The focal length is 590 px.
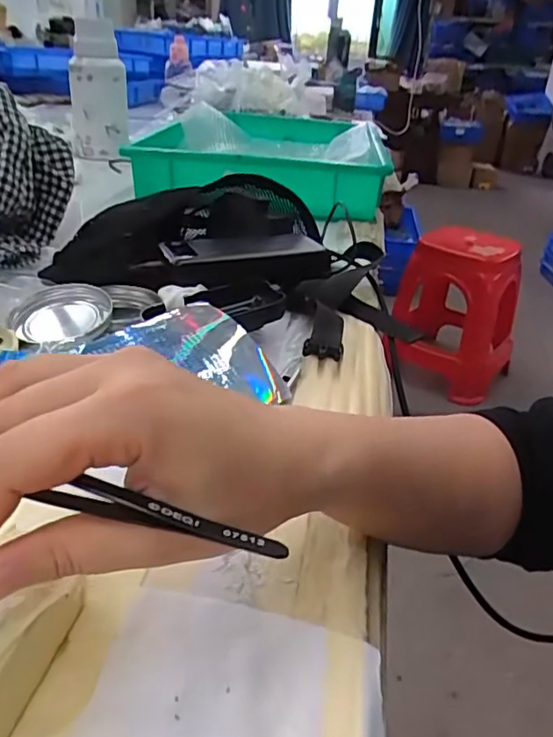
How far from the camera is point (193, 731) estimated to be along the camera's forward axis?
211mm

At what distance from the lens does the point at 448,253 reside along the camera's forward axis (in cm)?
188.0

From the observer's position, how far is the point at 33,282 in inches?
20.17

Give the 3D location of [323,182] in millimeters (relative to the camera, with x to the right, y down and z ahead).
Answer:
(62, -243, 776)

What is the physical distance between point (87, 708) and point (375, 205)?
2.341 feet

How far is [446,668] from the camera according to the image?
108.4 centimetres

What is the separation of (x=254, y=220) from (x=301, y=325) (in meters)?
0.152

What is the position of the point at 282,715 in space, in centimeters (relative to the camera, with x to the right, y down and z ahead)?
(0.2, 12.8, 21.9)

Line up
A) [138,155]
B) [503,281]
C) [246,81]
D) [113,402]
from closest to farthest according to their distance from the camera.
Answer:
[113,402] < [138,155] < [246,81] < [503,281]

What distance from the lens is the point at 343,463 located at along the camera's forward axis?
9.21 inches

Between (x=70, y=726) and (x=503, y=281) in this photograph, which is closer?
(x=70, y=726)

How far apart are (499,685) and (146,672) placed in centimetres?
100.8

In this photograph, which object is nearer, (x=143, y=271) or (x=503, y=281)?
(x=143, y=271)

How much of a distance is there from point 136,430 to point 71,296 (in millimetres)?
347

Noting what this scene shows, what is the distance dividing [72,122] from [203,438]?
117.8 cm

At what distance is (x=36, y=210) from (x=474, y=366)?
1541 mm

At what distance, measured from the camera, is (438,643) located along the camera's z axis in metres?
1.108

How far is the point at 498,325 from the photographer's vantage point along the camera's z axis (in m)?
1.876

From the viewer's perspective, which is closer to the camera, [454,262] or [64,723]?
[64,723]

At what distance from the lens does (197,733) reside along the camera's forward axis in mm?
211

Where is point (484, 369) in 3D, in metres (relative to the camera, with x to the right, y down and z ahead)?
(0.663, 0.004, 1.889)

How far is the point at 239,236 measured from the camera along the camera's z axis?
575 millimetres

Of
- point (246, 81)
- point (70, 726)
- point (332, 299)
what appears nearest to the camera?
point (70, 726)
